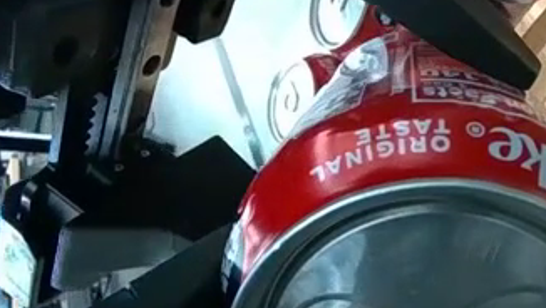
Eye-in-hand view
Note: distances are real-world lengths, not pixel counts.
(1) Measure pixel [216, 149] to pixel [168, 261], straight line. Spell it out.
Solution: Seven centimetres.
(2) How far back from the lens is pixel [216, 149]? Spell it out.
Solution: Sixteen centimetres.
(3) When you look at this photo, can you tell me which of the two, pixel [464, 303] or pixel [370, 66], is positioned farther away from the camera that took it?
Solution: Pixel [370, 66].
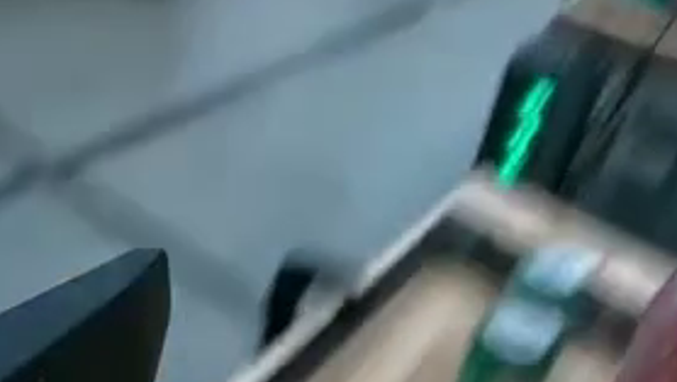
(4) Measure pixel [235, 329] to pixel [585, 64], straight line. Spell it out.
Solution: One hundred five centimetres.
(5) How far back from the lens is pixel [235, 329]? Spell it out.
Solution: One hundred eighty-nine centimetres.
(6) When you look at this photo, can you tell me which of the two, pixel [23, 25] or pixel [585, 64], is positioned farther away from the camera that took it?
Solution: Pixel [23, 25].
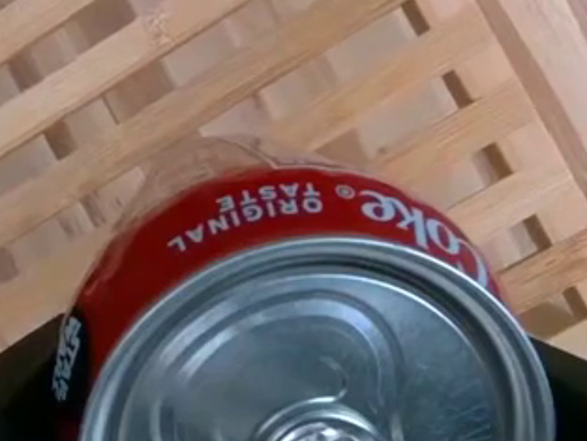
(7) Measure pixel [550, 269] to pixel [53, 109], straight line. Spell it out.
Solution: Eighteen centimetres.
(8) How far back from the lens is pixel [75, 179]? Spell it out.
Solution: Twenty-one centimetres.
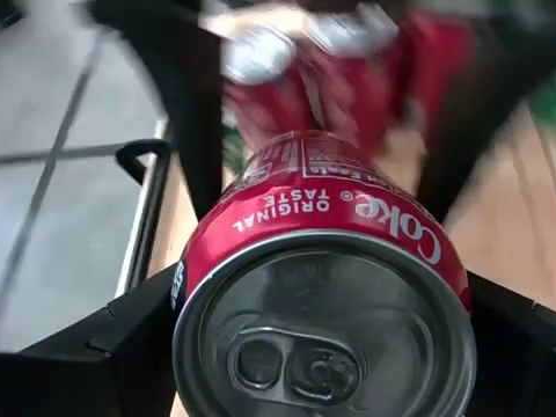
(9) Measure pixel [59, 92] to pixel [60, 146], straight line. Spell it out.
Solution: Forty-six centimetres.
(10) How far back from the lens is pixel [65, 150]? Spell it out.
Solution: Two hundred two centimetres.
